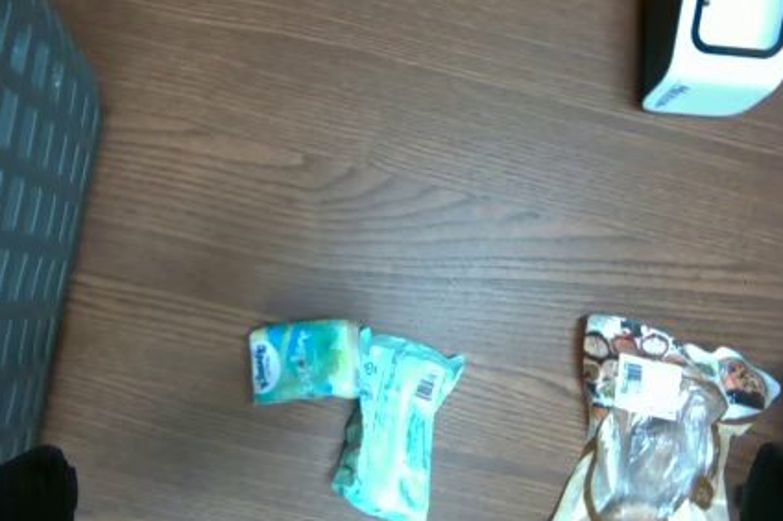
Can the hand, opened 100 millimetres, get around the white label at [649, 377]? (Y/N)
Y
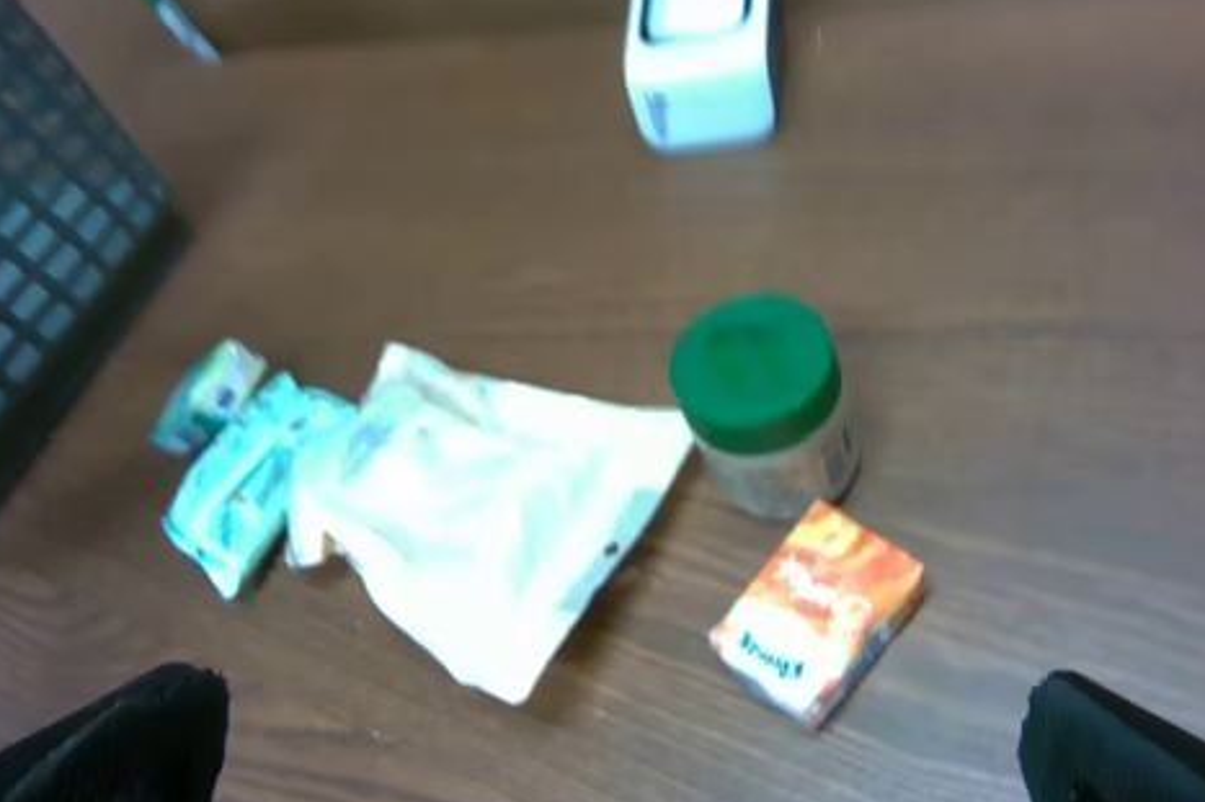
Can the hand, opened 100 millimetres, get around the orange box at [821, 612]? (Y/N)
Y
